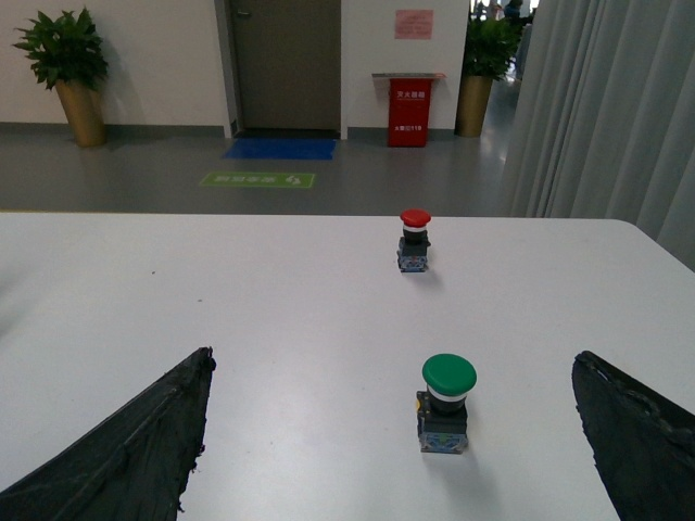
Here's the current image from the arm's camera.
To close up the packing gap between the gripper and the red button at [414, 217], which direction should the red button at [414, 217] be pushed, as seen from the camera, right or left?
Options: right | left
left

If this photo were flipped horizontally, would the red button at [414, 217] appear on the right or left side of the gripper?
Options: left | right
left

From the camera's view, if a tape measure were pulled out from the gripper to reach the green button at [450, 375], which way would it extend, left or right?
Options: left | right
right

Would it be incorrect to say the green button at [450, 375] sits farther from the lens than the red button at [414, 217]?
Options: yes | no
yes

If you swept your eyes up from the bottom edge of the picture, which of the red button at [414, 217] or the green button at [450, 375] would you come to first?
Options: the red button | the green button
the green button

